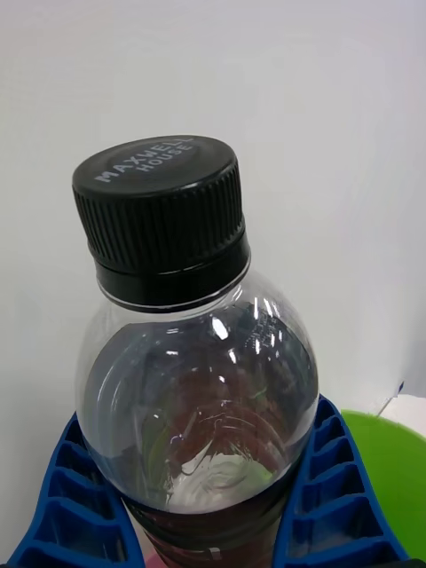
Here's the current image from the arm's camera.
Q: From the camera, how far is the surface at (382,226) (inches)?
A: 18.3 in
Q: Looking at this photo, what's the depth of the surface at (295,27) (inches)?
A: 10.3 in
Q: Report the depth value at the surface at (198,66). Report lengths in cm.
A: 20.8 cm
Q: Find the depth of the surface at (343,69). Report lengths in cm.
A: 31.7 cm
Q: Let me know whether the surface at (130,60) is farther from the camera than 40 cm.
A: no
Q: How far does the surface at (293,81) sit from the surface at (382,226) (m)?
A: 0.265 m
